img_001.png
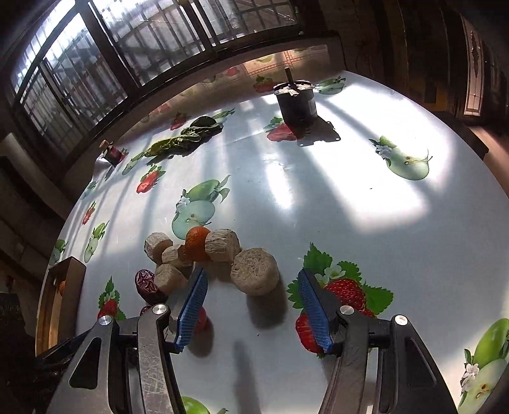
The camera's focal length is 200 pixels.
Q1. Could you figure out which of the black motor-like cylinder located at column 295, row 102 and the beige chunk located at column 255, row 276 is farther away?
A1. The black motor-like cylinder.

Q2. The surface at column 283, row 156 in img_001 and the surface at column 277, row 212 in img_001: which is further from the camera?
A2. The surface at column 283, row 156 in img_001.

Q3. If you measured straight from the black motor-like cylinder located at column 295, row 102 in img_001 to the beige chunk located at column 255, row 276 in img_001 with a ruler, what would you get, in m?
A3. 0.242 m.

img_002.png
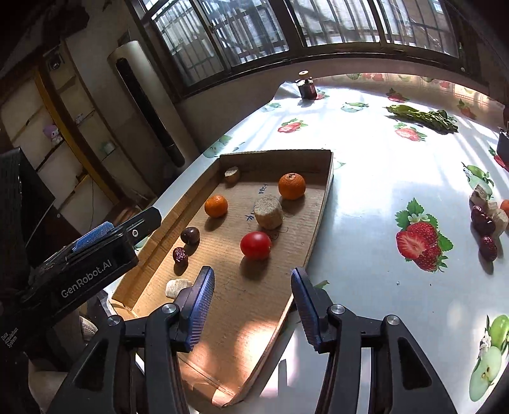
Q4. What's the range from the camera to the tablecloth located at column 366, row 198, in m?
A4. 0.209 m.

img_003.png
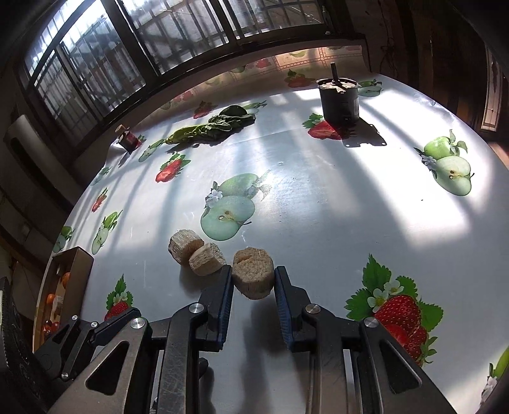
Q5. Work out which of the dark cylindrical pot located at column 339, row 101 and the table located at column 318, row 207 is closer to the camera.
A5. The table.

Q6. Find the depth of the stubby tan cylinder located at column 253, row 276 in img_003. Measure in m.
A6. 0.105 m.

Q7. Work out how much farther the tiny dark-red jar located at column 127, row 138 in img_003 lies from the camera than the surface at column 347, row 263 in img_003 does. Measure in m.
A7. 0.380 m.

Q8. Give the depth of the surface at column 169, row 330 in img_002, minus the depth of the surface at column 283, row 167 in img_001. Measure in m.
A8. -0.157 m.

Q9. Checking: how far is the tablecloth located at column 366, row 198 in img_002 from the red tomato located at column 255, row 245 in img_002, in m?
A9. 0.149 m.

